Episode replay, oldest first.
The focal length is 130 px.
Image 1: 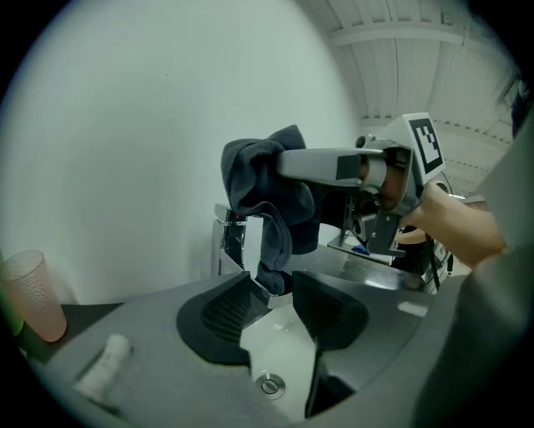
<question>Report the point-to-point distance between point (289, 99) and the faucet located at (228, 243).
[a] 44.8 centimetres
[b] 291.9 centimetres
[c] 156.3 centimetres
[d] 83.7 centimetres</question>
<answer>a</answer>
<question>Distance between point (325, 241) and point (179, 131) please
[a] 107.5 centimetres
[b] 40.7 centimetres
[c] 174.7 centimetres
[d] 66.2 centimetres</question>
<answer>a</answer>
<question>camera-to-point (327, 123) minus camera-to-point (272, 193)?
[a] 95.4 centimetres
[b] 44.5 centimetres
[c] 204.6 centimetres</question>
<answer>b</answer>
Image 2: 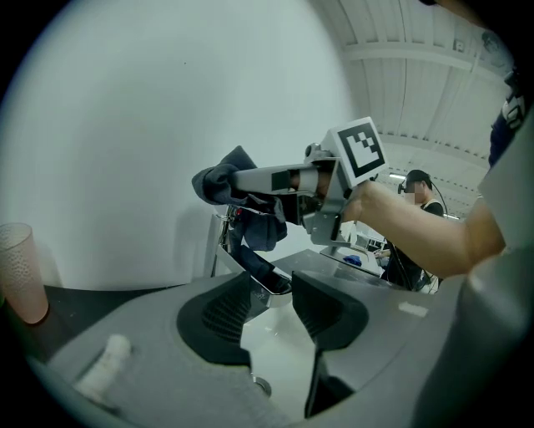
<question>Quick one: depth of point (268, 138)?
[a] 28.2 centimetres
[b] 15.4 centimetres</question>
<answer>a</answer>
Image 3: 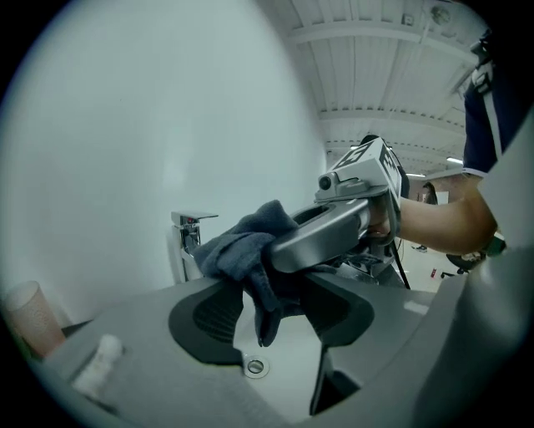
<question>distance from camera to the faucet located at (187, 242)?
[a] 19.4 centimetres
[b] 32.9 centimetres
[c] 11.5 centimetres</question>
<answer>a</answer>
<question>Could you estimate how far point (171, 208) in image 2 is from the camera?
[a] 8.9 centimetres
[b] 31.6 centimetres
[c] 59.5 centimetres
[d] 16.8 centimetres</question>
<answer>d</answer>
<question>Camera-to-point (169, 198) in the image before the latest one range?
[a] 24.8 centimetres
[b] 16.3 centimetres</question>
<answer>b</answer>
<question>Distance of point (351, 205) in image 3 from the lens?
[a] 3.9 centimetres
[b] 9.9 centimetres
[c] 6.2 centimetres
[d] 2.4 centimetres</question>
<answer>b</answer>
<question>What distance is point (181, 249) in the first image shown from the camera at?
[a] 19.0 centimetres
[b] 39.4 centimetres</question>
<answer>a</answer>
